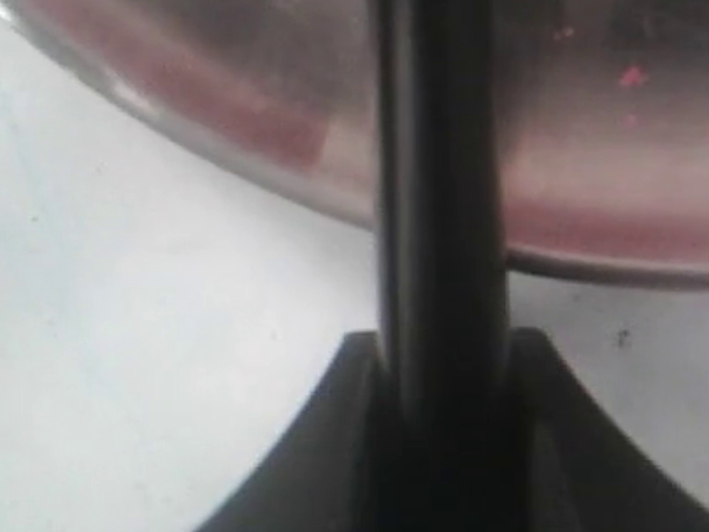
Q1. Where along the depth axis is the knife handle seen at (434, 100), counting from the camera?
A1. Approx. 10.3 centimetres

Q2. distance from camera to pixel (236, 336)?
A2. Approx. 14.0 centimetres

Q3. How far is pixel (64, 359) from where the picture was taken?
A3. Approx. 15.4 centimetres

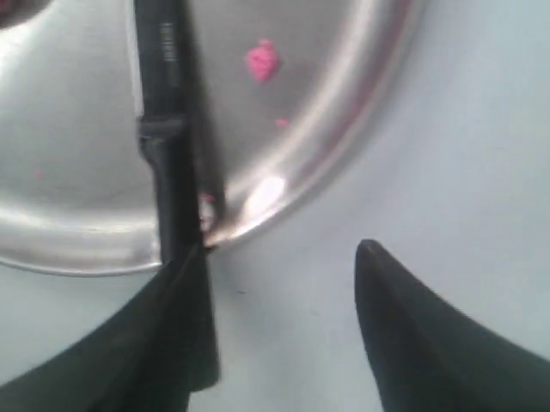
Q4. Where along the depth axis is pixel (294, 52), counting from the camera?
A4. Approx. 17.3 centimetres

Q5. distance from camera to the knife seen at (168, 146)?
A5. Approx. 16.2 centimetres

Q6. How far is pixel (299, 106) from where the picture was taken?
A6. Approx. 18.2 centimetres

